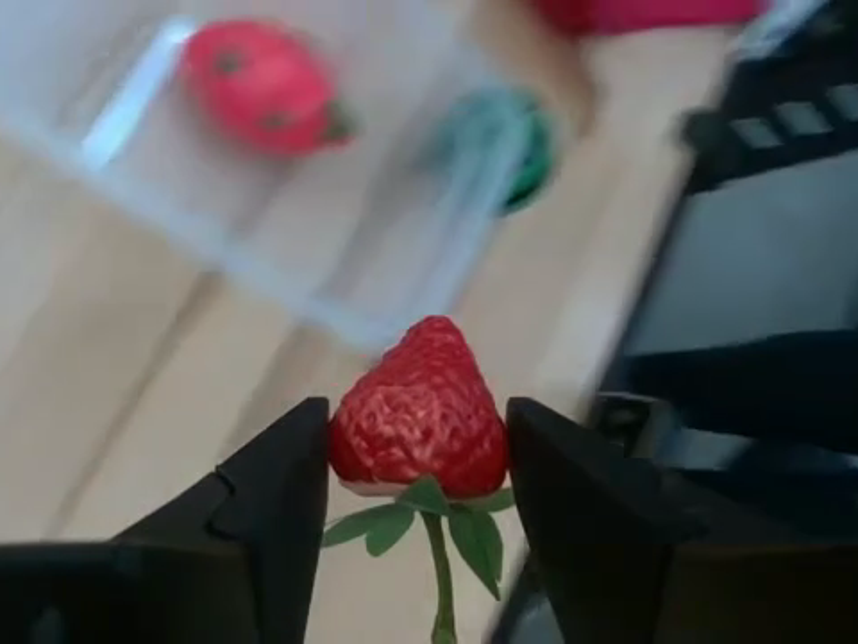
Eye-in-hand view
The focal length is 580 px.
**Width across the red fruit at [415, 423], please. Use centimetres. Answer in JSON.**
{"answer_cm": 3}

